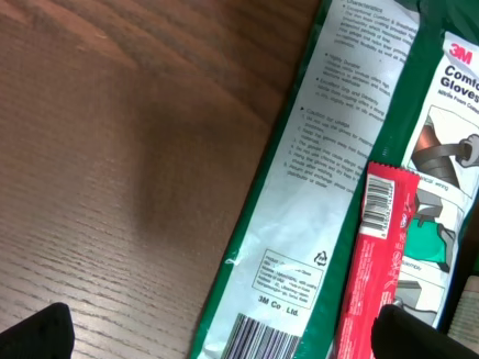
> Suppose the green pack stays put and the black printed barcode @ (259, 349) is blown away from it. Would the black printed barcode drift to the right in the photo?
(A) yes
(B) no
B
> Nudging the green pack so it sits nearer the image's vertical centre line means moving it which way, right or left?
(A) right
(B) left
B
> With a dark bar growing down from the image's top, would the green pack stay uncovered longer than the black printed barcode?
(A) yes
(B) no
B
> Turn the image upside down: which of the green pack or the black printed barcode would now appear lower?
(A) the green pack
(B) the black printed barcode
A
